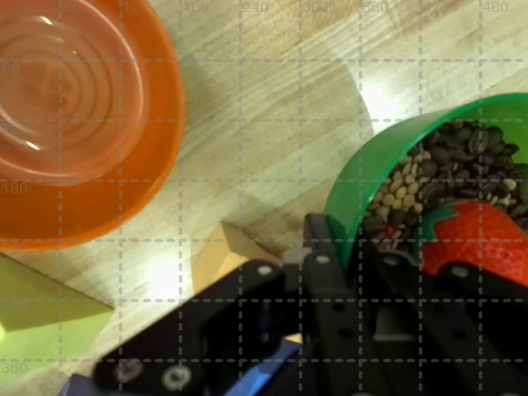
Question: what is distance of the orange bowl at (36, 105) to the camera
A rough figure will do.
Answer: 189mm.

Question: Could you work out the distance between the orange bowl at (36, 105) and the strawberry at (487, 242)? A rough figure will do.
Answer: 204mm.

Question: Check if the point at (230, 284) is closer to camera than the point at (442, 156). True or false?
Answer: True.

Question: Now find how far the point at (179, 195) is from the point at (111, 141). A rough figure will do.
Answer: 48mm.

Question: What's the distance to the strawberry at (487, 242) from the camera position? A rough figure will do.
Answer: 155mm.

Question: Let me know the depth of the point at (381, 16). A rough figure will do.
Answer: 217mm.

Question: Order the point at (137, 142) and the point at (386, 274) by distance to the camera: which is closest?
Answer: The point at (386, 274).

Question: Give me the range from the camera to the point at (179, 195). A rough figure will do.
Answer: 229mm.

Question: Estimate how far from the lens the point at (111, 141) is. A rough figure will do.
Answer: 200mm.

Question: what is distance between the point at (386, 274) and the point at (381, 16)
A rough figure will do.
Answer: 157mm.

